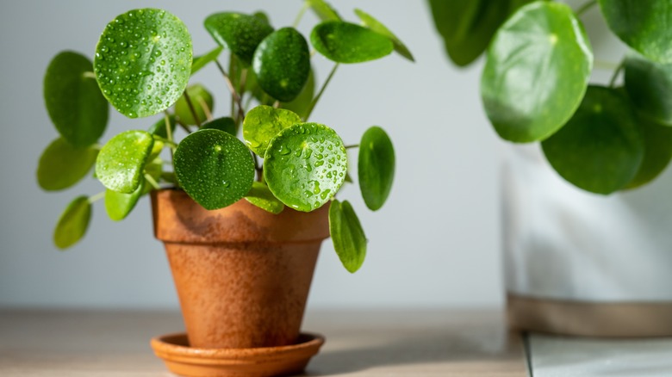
Question: Teleop here, how wide is the terracotta pot at (239, 268) so I can set the jaws?
Answer: 11.0 centimeters

Question: How much distance separates the camera from the terracotta pot at (239, 268)?
Answer: 74.0 centimeters

Question: Say how far the terracotta pot at (239, 268) is from the green stem at (321, 91).
Answer: 13.0 centimeters

